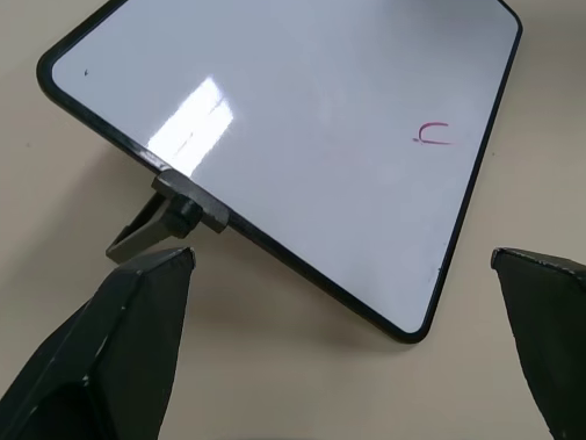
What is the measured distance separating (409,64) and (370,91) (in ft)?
0.13

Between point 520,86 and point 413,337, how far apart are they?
0.20m

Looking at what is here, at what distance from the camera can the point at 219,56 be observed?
0.21 meters

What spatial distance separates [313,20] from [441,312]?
164mm

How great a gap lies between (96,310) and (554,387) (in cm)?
7.6

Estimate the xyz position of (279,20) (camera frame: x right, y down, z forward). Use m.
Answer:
(-0.007, -0.101, 0.231)

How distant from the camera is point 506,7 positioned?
337mm

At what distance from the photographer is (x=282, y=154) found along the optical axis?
0.20 meters

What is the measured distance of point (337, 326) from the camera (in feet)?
0.71

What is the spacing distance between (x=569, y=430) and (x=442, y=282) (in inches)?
5.80

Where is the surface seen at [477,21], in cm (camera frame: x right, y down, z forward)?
(12.9, -13.9, 31.4)

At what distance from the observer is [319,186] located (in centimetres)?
20.8

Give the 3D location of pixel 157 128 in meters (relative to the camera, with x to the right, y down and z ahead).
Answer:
(-0.053, -0.036, 0.182)

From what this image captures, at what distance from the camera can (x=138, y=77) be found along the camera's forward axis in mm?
186

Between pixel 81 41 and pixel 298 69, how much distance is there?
0.10 meters

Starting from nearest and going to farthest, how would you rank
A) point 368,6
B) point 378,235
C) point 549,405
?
1. point 549,405
2. point 378,235
3. point 368,6

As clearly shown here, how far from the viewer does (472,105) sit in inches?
10.83

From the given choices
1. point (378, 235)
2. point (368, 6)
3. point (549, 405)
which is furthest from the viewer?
point (368, 6)

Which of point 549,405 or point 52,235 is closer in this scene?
point 549,405

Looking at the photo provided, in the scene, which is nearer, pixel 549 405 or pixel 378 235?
pixel 549 405

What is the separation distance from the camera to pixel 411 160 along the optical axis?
0.24 metres

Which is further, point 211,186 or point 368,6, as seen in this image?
point 368,6

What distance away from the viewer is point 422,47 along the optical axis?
0.28 metres
